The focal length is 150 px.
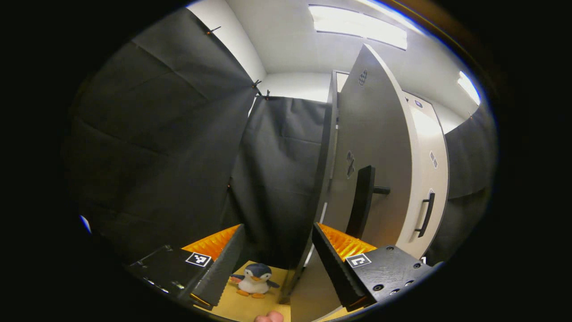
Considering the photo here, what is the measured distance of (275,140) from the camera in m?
0.891

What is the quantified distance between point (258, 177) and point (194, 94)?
23.56 inches

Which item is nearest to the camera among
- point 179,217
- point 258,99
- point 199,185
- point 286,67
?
point 179,217

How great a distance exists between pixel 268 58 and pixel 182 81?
1.693 metres

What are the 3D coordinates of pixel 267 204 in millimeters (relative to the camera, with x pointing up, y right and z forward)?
(-268, -97, 773)

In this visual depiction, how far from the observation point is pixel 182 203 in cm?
44.7

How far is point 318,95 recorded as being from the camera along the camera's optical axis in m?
1.552

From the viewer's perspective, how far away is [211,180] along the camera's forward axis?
622 millimetres

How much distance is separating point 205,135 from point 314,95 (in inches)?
57.99

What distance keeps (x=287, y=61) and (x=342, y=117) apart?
185.5cm

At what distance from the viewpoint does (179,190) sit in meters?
0.438

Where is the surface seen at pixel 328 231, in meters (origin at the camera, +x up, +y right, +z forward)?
(-0.076, 0.042, 0.119)

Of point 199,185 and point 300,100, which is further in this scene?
point 300,100

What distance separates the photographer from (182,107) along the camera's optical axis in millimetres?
396

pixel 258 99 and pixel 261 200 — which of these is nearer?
pixel 261 200

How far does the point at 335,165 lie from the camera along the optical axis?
32.4 centimetres

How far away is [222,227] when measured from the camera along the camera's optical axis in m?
0.692

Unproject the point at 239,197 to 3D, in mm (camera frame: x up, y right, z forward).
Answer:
(-224, -257, 752)

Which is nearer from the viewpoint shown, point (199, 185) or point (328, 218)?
point (328, 218)

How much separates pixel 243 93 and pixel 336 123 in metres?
0.694

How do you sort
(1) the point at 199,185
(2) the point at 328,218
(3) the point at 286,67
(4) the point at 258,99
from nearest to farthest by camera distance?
(2) the point at 328,218 → (1) the point at 199,185 → (4) the point at 258,99 → (3) the point at 286,67

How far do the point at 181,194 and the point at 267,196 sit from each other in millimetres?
464

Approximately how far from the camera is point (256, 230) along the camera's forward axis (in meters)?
0.733
